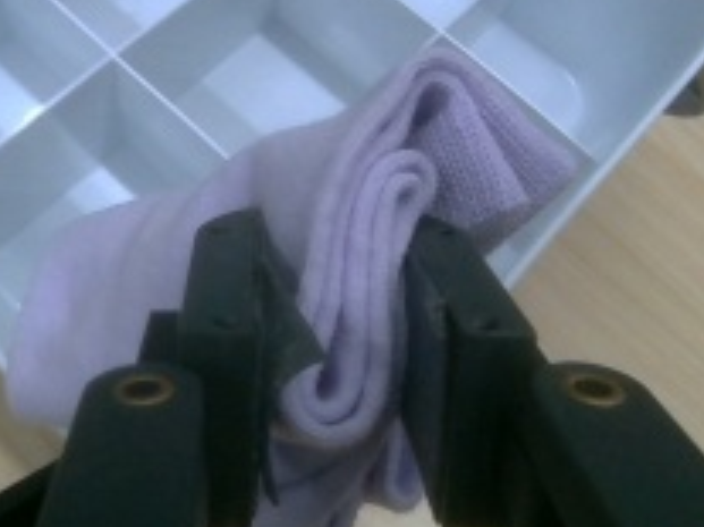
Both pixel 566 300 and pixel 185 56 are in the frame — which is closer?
pixel 185 56

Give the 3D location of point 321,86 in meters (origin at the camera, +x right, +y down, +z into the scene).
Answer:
(-0.012, -0.067, 0.278)

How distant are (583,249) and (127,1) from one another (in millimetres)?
196

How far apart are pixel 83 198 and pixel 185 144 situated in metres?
0.054

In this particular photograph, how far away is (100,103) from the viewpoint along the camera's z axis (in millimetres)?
218

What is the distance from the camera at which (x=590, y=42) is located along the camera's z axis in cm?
28.7

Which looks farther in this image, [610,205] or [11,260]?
[610,205]

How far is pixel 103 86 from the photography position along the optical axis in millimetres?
213

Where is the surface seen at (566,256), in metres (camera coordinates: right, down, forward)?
(0.077, -0.003, 0.284)

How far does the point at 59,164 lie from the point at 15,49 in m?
0.062

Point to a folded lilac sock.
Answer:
(386, 205)

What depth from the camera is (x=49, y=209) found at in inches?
9.47

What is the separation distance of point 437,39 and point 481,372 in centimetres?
17.8

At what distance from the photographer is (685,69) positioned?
21.8 centimetres

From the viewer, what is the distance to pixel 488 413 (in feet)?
0.243

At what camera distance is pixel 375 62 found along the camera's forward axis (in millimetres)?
262

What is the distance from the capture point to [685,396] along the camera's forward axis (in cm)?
27.8

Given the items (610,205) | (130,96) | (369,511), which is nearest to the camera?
(130,96)
